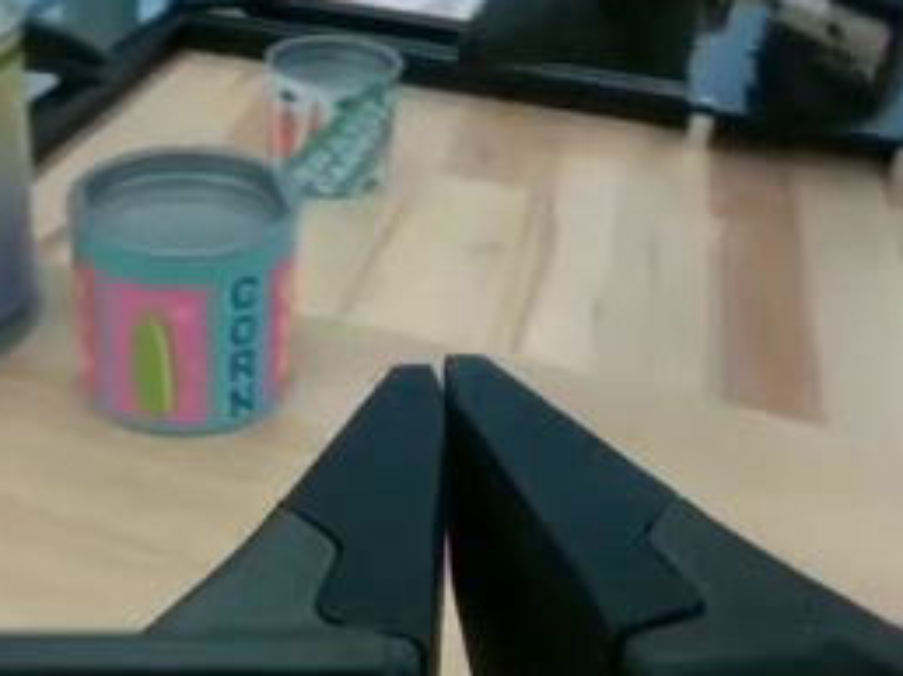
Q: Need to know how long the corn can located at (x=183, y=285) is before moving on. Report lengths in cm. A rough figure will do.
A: about 8cm
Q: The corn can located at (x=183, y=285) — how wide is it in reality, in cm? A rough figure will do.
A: about 6cm
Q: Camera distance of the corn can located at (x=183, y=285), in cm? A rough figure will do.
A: about 29cm
